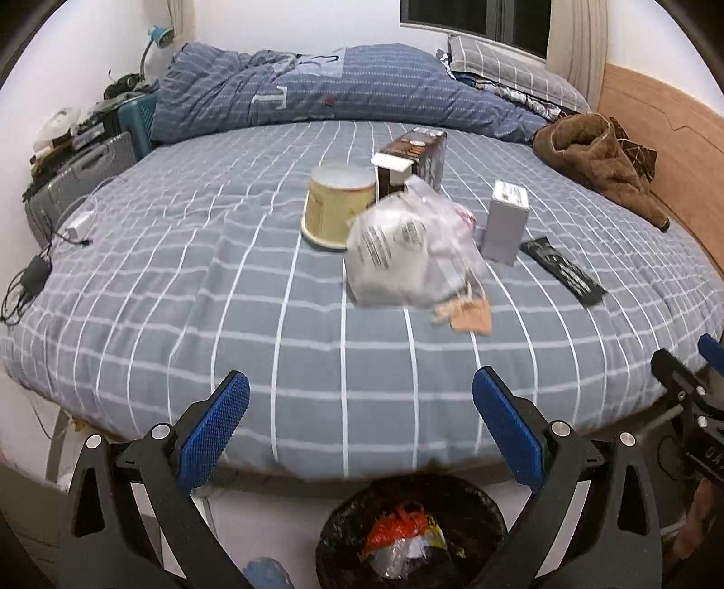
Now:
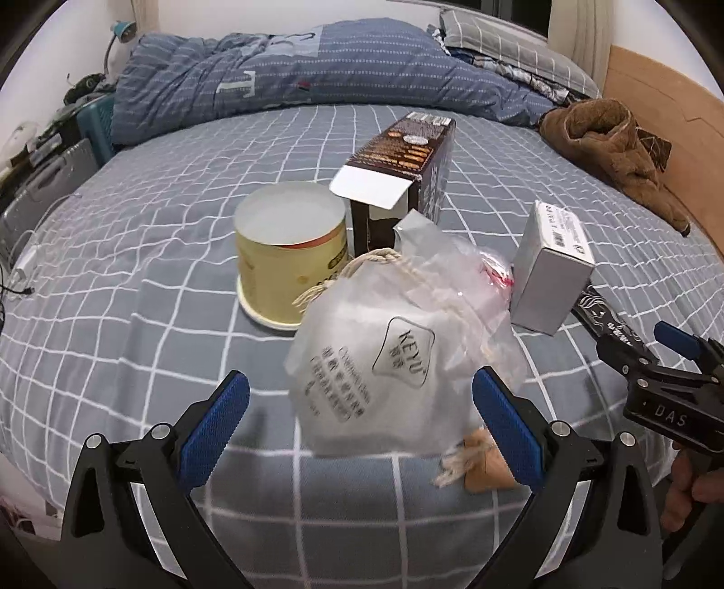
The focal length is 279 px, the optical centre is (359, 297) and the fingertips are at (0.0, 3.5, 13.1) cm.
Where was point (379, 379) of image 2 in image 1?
[397, 245]
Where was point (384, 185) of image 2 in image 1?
[398, 161]
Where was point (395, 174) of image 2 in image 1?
[404, 157]
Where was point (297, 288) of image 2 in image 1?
[348, 216]
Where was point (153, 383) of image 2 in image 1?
[240, 276]
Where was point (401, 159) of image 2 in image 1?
[408, 151]
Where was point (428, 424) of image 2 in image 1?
[424, 283]
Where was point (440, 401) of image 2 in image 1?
[430, 269]
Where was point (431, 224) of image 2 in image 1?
[423, 182]
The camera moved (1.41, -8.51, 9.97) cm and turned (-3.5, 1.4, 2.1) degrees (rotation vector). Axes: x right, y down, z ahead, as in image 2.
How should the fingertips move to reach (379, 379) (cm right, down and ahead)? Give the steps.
In image 1: (397, 245)
Lens distortion: small
With the camera's turn undone = (397, 245) rotated by (3.5, -1.4, -2.1) degrees = (388, 226)
Disparity in y = 226 - 379 = -153 px
Pixels from centre = 226 - 297 = -71 px
Depth = (focal length * move down - pixels from centre * move ahead) / disparity = (279 * (-8.51) - (-71) * 9.97) / (-153) = (-2374.29 - (-707.87)) / (-153) = -1666.42 / (-153) = 10.9 cm
Right of the camera = (x - centre x) * depth / focal length = (379 - 359) * 10.9 / 279 = 0.8 cm
Down from the camera = (y - centre y) * depth / focal length = (379 - 297) * 10.9 / 279 = 3.2 cm
Offset = (right, down, depth) - fingertips = (0.8, 3.2, 10.9) - (0.0, 3.5, 13.1) = (0.8, -0.3, -2.2) cm
Would the fingertips close on that exact spot? yes
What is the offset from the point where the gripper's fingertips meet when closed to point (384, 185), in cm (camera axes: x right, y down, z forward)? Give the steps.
In image 1: (398, 161)
Lens distortion: too large to triangulate
Depth by eye: about 12.4 cm
Right of the camera: about 1.2 cm
Down from the camera: about -5.3 cm
Offset = (right, down, depth) - fingertips = (1.2, -5.3, 12.4) - (0.0, 3.5, 13.1) = (1.2, -8.8, -0.7) cm
Would the fingertips close on that exact spot? no
